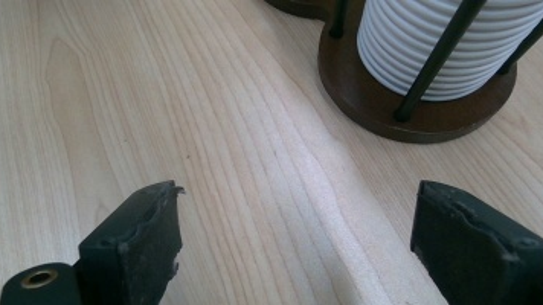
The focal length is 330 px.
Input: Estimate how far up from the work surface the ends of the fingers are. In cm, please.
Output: 5.2 cm.
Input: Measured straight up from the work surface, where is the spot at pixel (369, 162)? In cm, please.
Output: 0.0 cm.
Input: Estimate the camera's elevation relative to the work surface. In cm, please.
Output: 16.0 cm.
